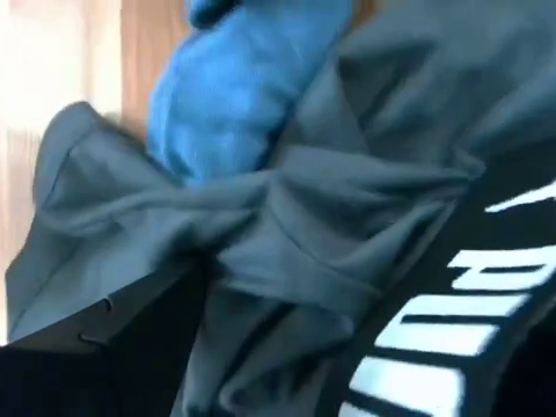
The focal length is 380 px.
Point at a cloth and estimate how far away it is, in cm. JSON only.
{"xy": [244, 64], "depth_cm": 10.0}
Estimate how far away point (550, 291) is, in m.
0.062
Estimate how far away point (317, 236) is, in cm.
9.7
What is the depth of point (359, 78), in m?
0.106
